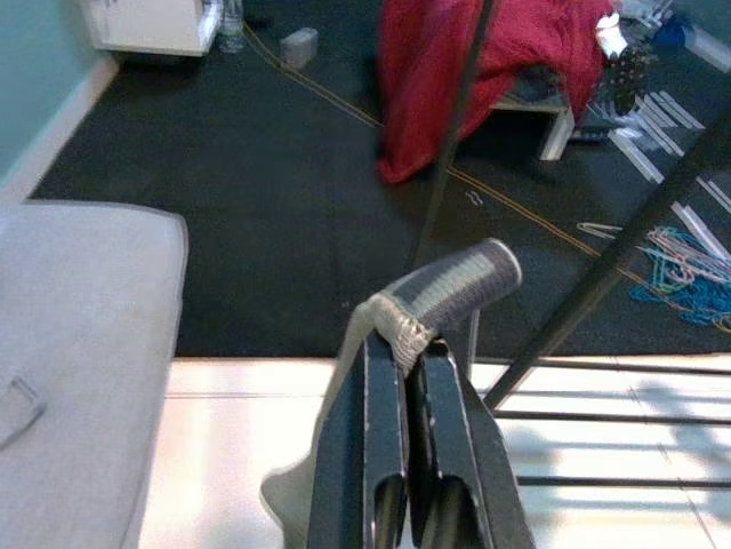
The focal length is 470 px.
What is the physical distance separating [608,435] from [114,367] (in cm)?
88.4

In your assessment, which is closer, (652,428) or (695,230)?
(652,428)

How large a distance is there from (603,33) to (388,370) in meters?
1.352

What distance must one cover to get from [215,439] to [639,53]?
126.0 cm

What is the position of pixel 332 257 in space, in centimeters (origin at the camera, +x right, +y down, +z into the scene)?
(-8.7, -3.9, 113.6)

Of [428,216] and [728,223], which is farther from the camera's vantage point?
[728,223]

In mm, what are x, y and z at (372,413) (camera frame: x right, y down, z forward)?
(1, 22, 73)

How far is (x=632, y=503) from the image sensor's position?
82.6 cm

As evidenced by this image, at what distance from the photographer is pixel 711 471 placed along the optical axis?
2.924 feet

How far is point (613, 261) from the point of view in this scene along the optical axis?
0.307 meters

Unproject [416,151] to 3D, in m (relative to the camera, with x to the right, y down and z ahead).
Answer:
(0.134, -0.339, 1.272)

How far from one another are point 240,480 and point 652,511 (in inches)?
28.97

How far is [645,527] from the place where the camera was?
0.802 m

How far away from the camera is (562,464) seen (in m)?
0.849

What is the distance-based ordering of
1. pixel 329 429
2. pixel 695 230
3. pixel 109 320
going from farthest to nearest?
pixel 695 230
pixel 109 320
pixel 329 429

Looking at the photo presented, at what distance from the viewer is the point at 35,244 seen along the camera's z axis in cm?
62.0

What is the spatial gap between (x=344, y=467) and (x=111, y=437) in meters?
0.504

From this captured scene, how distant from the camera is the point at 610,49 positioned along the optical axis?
3.672 ft

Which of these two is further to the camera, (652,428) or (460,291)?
(652,428)

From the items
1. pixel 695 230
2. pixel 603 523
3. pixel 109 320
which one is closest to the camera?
pixel 109 320

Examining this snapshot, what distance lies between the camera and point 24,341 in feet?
1.709

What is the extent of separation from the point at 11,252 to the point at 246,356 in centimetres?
43.4

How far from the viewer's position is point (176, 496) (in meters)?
0.738
